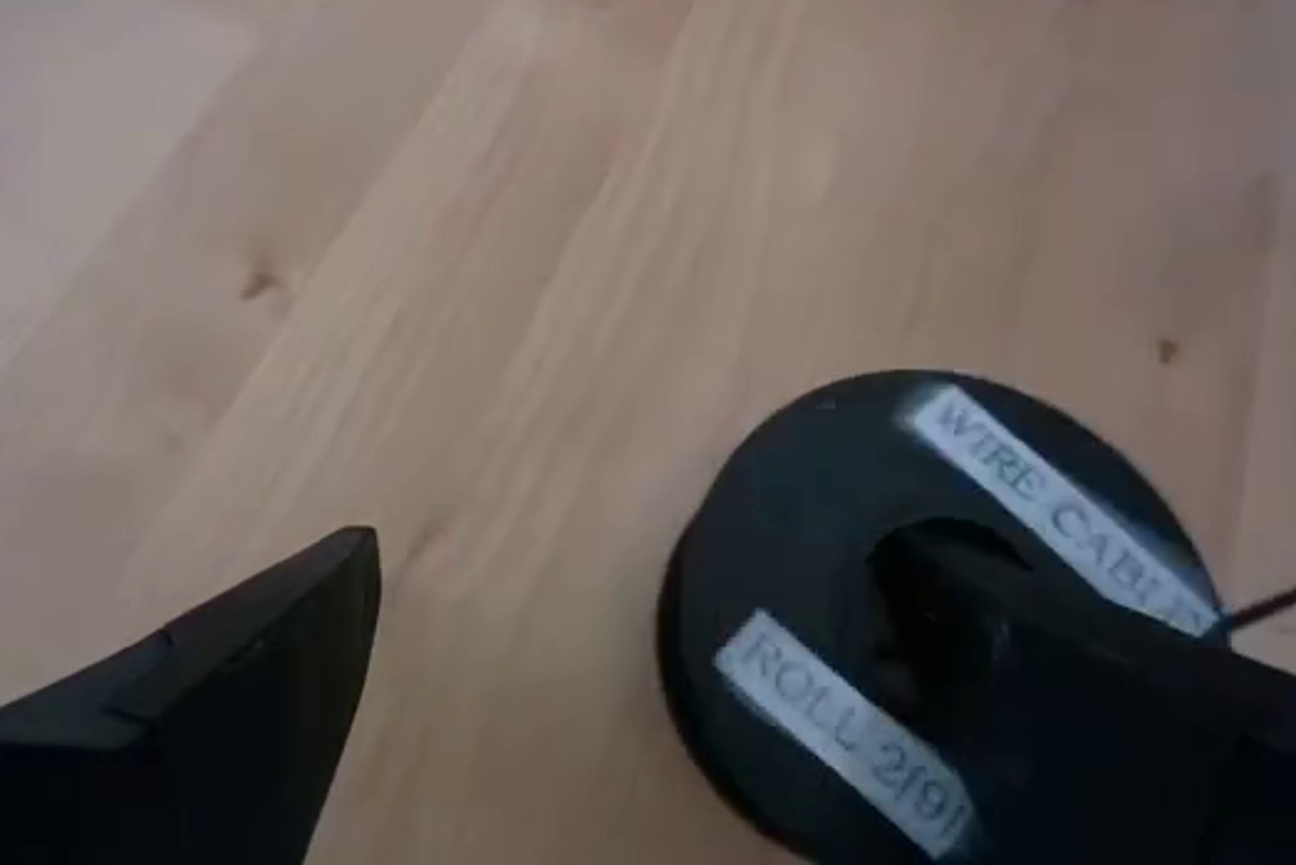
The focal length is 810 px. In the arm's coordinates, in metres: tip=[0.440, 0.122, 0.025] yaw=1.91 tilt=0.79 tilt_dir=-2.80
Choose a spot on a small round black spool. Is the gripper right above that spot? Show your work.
Small round black spool: at (831, 479)
Where the gripper would land: (624, 607)
Error right in the image ≈ 0.028 m
Error up in the image ≈ 0.012 m
Image right, in the arm's axes = (cos(yaw), sin(yaw)) = (cos(1.91), sin(1.91)) = (-0.333, 0.943)
Image up, in the arm's axes = (-sin(yaw), cos(yaw)) = (-0.943, -0.333)
Move = error right × image right + error up × image up = 0.028 × (-0.333, 0.943) + 0.012 × (-0.943, -0.333) = (-0.021, 0.022) m
New position = tip + move = (0.440, 0.122) + (-0.021, 0.022) = (0.419, 0.144) m
Distance to move = √((-0.021)² + 0.022²) = 0.030 m
Lined up (within 0.02 m)? 0.030 ≥ 0.02, so no
